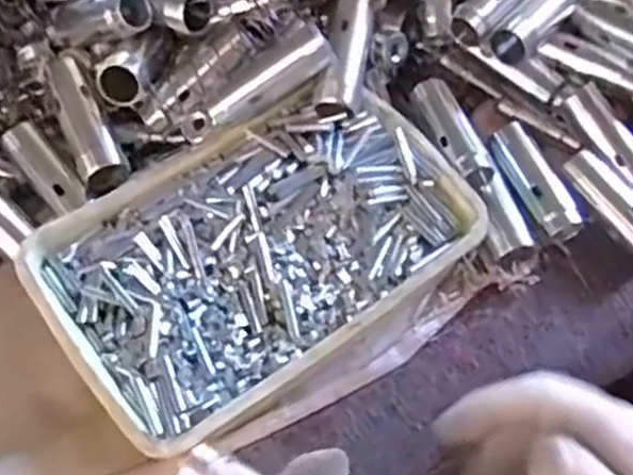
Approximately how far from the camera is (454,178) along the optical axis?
386mm

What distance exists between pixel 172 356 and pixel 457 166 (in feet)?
0.570

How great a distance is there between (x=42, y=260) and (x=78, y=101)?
3.37 inches

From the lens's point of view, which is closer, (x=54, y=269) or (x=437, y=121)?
(x=54, y=269)

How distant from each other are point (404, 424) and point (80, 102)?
0.761 ft

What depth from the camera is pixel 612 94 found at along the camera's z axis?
434mm

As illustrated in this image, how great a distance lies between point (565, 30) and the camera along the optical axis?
0.440m

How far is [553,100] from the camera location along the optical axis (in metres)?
0.435

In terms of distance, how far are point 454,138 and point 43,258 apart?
21.8cm

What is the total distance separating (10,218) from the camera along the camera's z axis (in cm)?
39.3

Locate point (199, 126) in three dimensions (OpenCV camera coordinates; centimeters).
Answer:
(-6.2, -5.9, 40.5)

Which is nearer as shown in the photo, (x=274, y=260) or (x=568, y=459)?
(x=568, y=459)

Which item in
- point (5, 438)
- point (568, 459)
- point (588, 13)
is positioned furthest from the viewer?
point (588, 13)

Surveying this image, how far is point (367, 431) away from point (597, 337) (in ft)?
0.432

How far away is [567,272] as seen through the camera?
404 mm

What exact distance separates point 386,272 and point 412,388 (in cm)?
5.9

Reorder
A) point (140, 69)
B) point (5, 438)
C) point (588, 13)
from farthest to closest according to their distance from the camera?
point (588, 13)
point (140, 69)
point (5, 438)

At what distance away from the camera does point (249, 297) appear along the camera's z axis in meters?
0.372

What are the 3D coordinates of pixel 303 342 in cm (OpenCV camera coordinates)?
(-0.6, 5.0, 35.9)

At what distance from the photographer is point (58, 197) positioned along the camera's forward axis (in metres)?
0.388

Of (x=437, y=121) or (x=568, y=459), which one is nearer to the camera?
(x=568, y=459)

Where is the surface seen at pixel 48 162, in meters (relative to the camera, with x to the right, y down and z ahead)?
(-0.140, -0.039, 0.399)

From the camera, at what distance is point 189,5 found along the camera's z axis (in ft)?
1.301
